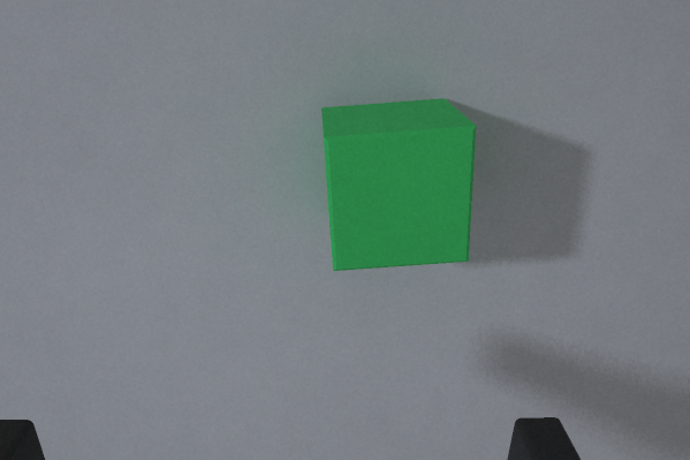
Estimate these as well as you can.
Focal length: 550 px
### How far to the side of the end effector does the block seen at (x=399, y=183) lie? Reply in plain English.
Estimate: 31 millimeters to the right.

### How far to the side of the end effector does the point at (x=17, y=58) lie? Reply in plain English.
Estimate: 88 millimeters to the left.

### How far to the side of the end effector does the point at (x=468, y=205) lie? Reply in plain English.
Estimate: 51 millimeters to the right.

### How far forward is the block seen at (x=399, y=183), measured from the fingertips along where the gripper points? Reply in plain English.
64 millimeters forward.

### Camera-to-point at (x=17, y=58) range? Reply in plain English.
Looks like 176 millimeters.

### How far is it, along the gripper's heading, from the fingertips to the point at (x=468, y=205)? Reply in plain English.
Approximately 65 millimeters.

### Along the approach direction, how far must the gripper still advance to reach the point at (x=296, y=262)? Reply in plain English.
Approximately 104 millimeters.

